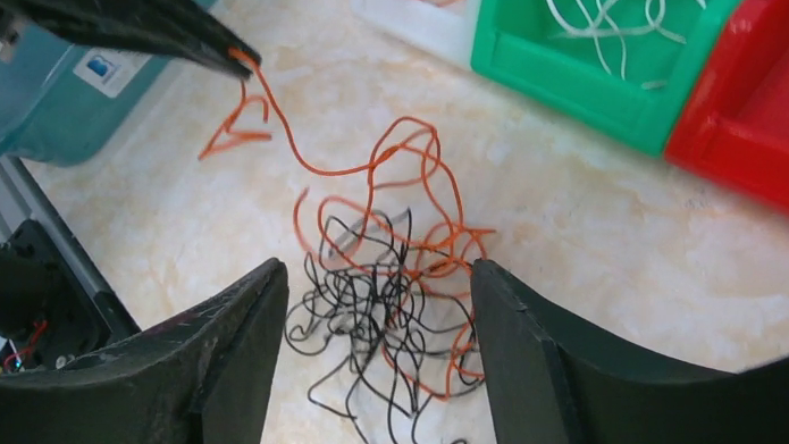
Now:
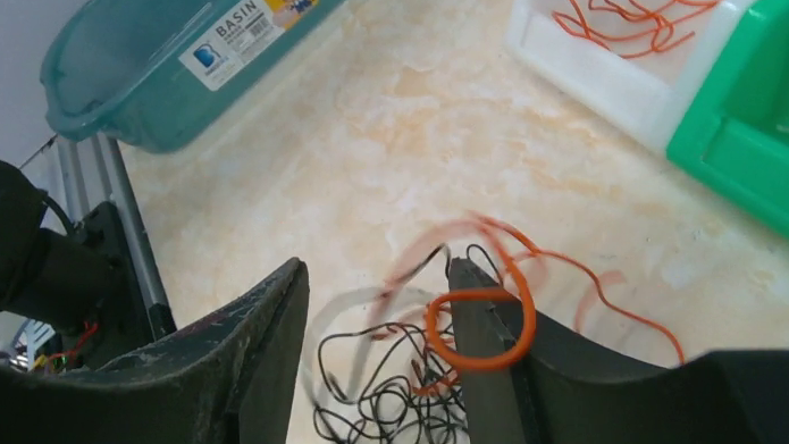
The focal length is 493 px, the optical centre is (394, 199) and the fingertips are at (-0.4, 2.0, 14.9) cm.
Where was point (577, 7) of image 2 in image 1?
out of view
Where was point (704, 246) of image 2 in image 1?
[512, 130]
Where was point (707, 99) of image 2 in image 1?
[485, 21]
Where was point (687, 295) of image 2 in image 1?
[504, 166]
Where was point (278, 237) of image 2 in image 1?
[198, 208]
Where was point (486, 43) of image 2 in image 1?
[342, 14]
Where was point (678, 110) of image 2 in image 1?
[470, 34]
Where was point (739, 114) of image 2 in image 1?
[512, 30]
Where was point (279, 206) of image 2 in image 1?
[194, 182]
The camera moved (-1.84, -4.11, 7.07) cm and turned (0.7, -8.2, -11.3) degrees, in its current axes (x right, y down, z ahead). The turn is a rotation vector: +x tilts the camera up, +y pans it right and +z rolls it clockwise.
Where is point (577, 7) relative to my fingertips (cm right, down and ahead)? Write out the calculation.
In image 1: out of view, so can't triangulate
Depth ≈ 26.6 cm
Right of the camera ≈ 10.0 cm
Down from the camera ≈ -10.5 cm
Offset = (right, down, depth) - fingertips = (10.0, -10.5, 26.6) - (-0.4, 2.0, 14.9) = (10.4, -12.5, 11.7) cm
If I closed now, would that point be between the fingertips? no
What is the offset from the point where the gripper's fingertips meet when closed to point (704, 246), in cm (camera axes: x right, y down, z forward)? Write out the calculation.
In image 1: (512, 130)
Lens distortion: small
Corrected for the turn = (512, 130) rotated by (-0.7, 8.2, 11.3) degrees = (601, 166)
Parallax in x = 601 - 704 = -103 px
Pixels from centre = 601 - 394 = 207 px
Depth = (focal length * move right - pixels from centre * move ahead) / parallax = (493 * (-1.84) - 207 * 7.07) / (-103) = (-907.12 - 1463.49) / (-103) = -2370.61 / (-103) = 23.0 cm
Right of the camera ≈ 14.7 cm
Down from the camera ≈ 2.2 cm
Offset = (right, down, depth) - fingertips = (14.7, 2.2, 23.0) - (-0.4, 2.0, 14.9) = (15.1, 0.2, 8.1) cm
If I closed now, would that point be between the fingertips? no
